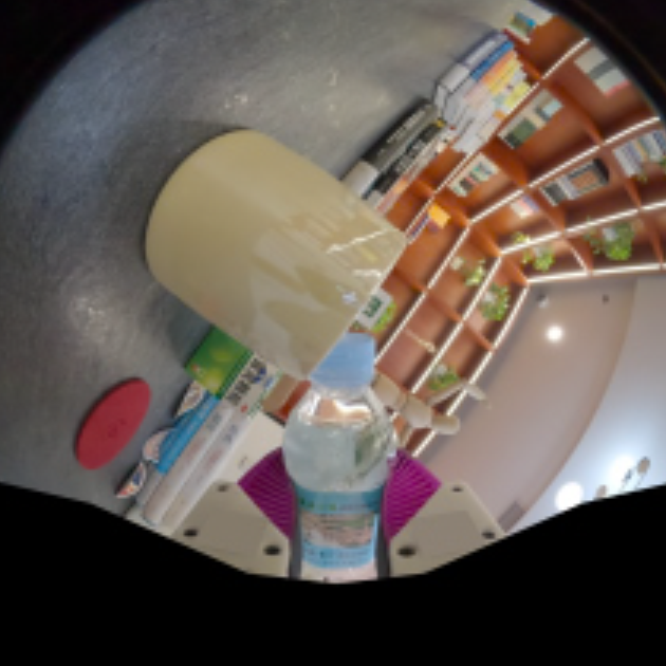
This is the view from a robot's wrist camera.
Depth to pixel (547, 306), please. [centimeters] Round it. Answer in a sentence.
Along the camera's viewing axis, pixel (547, 306) is 206 centimeters out.
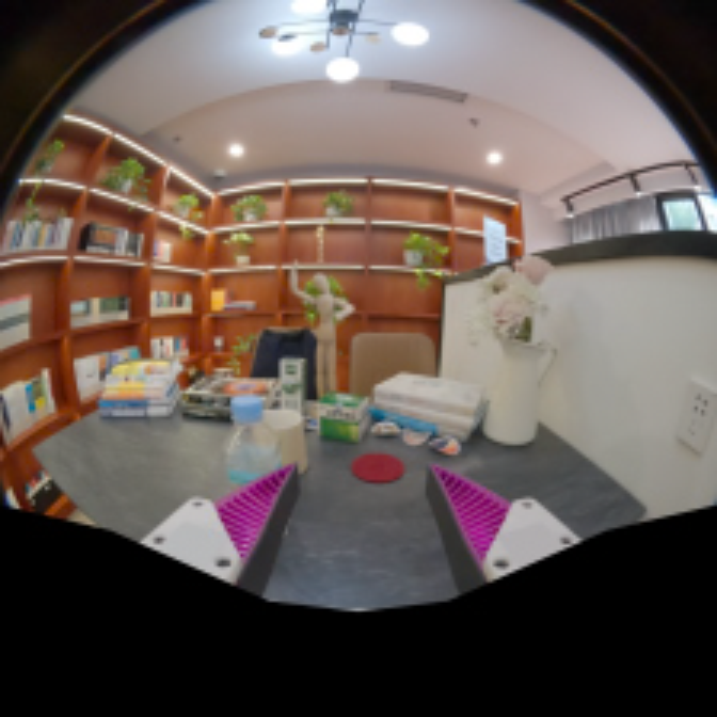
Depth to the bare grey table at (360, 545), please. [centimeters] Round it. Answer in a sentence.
Along the camera's viewing axis, the bare grey table at (360, 545) is 26 centimeters out.
